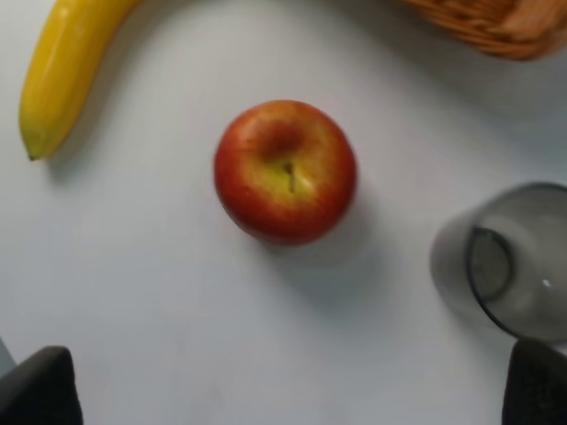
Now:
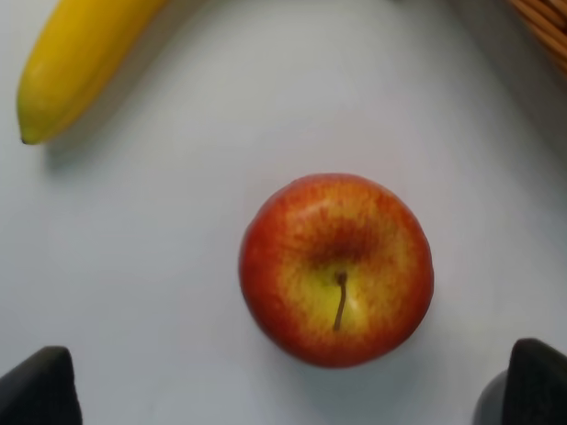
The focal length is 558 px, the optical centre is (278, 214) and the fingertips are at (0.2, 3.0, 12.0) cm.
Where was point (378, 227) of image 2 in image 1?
[300, 121]
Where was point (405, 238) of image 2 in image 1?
[322, 124]
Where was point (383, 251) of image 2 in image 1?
[310, 136]
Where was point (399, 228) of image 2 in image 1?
[316, 118]
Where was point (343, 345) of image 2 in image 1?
[303, 210]
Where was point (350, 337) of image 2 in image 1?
[307, 203]
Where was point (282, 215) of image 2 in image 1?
[233, 132]
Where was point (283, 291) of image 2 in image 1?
[249, 181]
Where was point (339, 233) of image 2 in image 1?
[275, 131]
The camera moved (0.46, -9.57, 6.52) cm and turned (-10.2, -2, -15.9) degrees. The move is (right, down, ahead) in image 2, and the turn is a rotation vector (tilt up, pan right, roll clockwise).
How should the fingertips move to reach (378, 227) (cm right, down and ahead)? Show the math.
Match in image 1: (300, 121)
Lens distortion: small
With the camera's turn undone = (300, 121) rotated by (10.2, 2, 15.9) degrees = (361, 29)
Shift in y = 29 - 227 = -198 px
Pixels from centre = 29 - 214 = -185 px
Depth = (focal length · move down - pixels from centre · move ahead) / shift = (558 · (-9.57) - (-185) · 6.52) / (-198) = (-5340.06 - (-1206.2)) / (-198) = -4133.86 / (-198) = 20.9 cm
Right of the camera = (x - centre x) · depth / focal length = (378 - 278) · 20.9 / 558 = 3.7 cm
Down from the camera = (y - centre y) · depth / focal length = (227 - 214) · 20.9 / 558 = 0.5 cm
Offset = (right, down, depth) - fingertips = (3.7, 0.5, 20.9) - (0.2, 3.0, 12.0) = (3.5, -2.5, 8.9) cm
Between the fingers? no
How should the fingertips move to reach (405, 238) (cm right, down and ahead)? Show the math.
Match in image 1: (322, 124)
Lens distortion: small
With the camera's turn undone = (322, 124) rotated by (10.2, 2, 15.9) degrees = (382, 38)
Shift in y = 38 - 238 = -200 px
Pixels from centre = 38 - 214 = -176 px
Depth = (focal length · move down - pixels from centre · move ahead) / shift = (558 · (-9.57) - (-176) · 6.52) / (-200) = (-5340.06 - (-1147.52)) / (-200) = -4192.54 / (-200) = 21.0 cm
Right of the camera = (x - centre x) · depth / focal length = (405 - 278) · 21.0 / 558 = 4.8 cm
Down from the camera = (y - centre y) · depth / focal length = (238 - 214) · 21.0 / 558 = 0.9 cm
Offset = (right, down, depth) - fingertips = (4.8, 0.9, 21.0) - (0.2, 3.0, 12.0) = (4.6, -2.1, 9.0) cm
Between the fingers? no
